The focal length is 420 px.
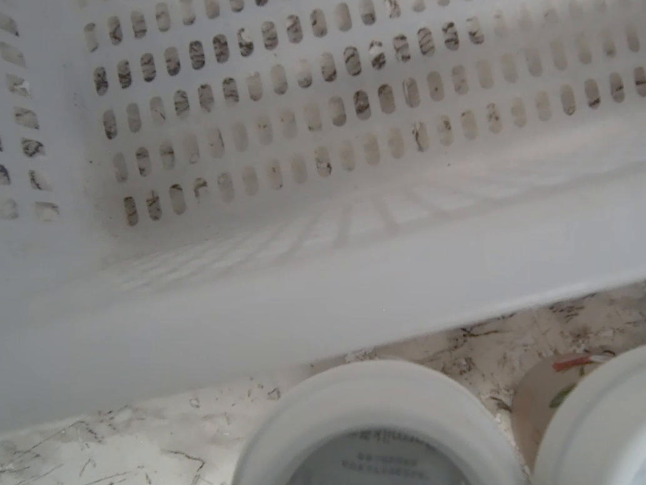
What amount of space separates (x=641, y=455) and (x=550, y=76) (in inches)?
5.14

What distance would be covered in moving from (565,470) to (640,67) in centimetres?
14.6

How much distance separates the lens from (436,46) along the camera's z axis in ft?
0.535

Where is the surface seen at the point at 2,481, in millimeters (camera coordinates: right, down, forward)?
(-125, 90, 176)

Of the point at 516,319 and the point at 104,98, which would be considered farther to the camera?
the point at 104,98

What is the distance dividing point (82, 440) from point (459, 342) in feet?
0.503

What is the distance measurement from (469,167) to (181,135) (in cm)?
11.0

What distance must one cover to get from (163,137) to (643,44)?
186 millimetres

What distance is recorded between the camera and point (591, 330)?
151 millimetres

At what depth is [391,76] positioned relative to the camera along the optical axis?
0.164m

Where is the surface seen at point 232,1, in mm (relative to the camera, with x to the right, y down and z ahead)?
(-33, -87, 178)

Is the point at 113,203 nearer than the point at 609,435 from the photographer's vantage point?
No

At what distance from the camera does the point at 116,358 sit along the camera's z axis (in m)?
0.063

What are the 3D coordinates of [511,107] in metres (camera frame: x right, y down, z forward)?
(0.073, -0.048, 0.159)

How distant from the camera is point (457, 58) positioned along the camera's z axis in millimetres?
161

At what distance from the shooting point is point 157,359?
0.062 metres

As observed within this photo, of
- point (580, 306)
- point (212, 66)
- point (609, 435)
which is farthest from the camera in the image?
point (212, 66)

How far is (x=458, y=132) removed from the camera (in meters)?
0.159

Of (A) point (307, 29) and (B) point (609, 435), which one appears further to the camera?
(A) point (307, 29)

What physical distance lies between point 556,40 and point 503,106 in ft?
0.101

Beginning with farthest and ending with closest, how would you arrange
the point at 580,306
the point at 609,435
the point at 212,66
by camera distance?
the point at 212,66
the point at 580,306
the point at 609,435

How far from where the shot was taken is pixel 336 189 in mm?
162

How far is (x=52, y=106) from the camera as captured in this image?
17.2 cm
